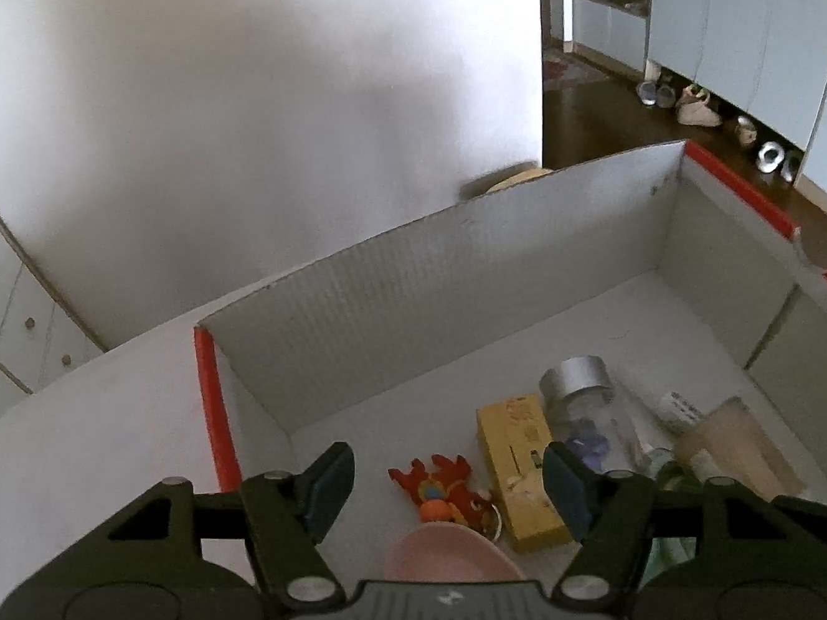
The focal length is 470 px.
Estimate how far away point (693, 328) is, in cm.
28.1
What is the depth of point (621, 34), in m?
2.03
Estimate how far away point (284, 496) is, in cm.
10.1
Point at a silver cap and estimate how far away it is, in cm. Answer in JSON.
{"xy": [580, 373], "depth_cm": 23.0}
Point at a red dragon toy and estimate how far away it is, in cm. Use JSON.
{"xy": [472, 511], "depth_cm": 21.8}
